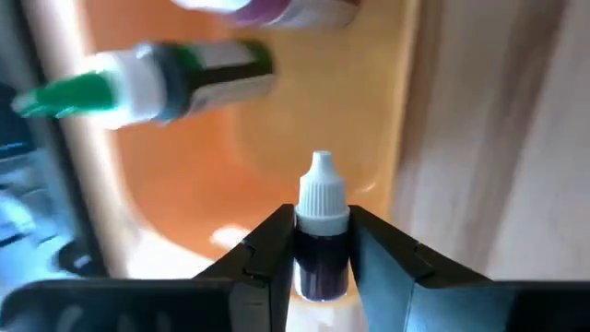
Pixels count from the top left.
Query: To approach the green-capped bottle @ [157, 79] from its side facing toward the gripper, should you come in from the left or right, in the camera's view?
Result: Right
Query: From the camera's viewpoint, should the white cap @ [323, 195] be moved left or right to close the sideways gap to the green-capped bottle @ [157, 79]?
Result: Left
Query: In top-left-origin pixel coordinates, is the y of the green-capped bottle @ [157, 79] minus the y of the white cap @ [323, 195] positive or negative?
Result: Negative
